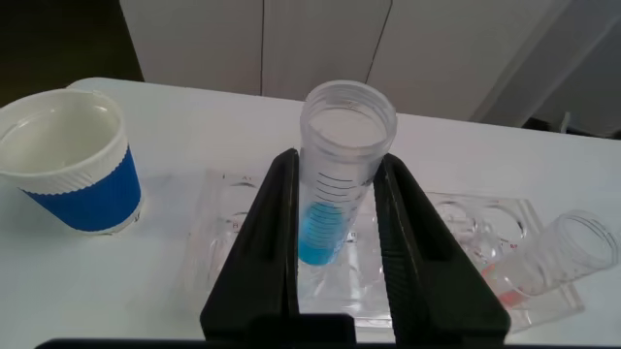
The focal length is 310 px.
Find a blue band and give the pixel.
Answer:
(105,199)

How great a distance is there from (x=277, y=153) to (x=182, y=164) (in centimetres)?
9.2

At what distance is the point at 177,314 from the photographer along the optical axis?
0.714ft

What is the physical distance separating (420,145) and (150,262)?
0.947 feet

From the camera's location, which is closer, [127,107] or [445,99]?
[127,107]

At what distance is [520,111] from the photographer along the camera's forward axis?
1.093 metres

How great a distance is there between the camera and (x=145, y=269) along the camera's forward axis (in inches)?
9.19

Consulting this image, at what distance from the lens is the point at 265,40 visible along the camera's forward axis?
1.053 metres

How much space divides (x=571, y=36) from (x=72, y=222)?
4.060 feet

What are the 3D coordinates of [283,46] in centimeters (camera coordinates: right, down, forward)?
(-7.2, -43.9, 107.8)

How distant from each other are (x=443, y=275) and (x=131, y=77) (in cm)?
172.7

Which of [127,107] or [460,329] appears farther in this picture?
[127,107]

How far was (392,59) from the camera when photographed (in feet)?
3.469

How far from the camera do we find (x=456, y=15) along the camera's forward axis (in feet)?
2.797

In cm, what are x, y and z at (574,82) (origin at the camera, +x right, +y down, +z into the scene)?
(118.2, -39.6, 135.8)

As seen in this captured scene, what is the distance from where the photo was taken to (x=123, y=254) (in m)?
0.238

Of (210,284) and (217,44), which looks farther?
(217,44)

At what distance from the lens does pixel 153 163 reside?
11.53 inches
